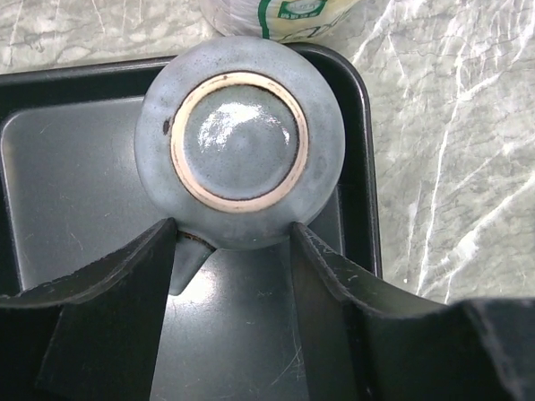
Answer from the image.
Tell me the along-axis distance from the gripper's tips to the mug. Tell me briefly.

The mug: 1.9 centimetres.

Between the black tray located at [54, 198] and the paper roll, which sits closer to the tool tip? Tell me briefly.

Should be the paper roll.

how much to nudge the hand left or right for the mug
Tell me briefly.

Best guess: 0.3 centimetres to the right.

